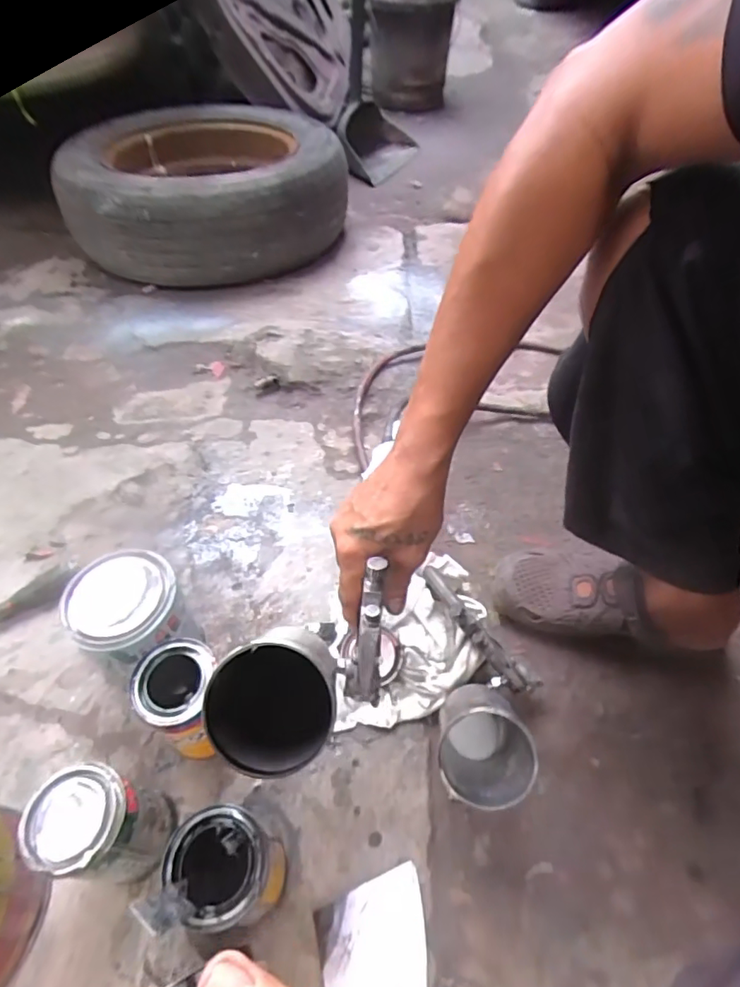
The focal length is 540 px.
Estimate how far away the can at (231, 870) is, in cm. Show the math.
Endpoints: (218, 804), (217, 935)
True size ≈ 10.5 cm
Size in pixels = √((218 - 217)² + (935 - 804)²) = 131 px
Depth = focal length · true size / size in pixels = 540 · 10.5 / 131 = 43.3 cm
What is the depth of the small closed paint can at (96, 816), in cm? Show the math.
Endpoints: (19, 824), (177, 823)
True size ≈ 13.2 cm
Size in pixels = √((177 - 19)² + (824 - 823)²) = 158 px
Depth = focal length · true size / size in pixels = 540 · 13.2 / 158 = 45.1 cm
